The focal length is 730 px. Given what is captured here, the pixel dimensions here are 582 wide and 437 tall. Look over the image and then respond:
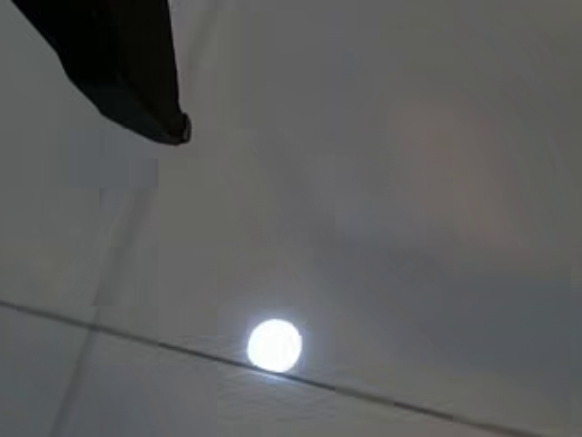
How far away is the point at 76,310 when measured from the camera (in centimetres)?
70.3

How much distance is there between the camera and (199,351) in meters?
0.651

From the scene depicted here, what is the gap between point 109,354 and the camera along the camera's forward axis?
2.213 feet

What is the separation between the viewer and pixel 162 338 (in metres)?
0.664

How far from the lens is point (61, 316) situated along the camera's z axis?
2.315 feet

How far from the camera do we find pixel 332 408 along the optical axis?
60.7cm

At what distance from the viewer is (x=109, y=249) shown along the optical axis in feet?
2.342

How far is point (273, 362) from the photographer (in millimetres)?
619

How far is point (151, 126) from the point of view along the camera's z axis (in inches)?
4.20
